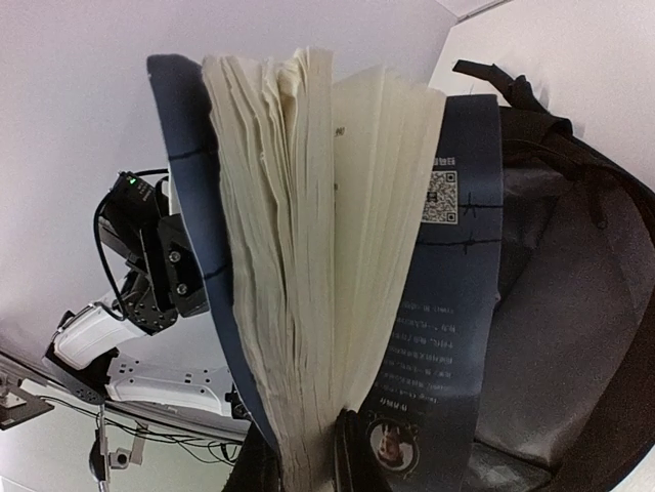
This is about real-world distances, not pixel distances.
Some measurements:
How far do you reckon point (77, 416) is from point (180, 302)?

892 millimetres

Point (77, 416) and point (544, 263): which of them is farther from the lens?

point (77, 416)

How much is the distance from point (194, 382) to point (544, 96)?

587 millimetres

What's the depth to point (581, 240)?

223 millimetres

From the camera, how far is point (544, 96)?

325 millimetres

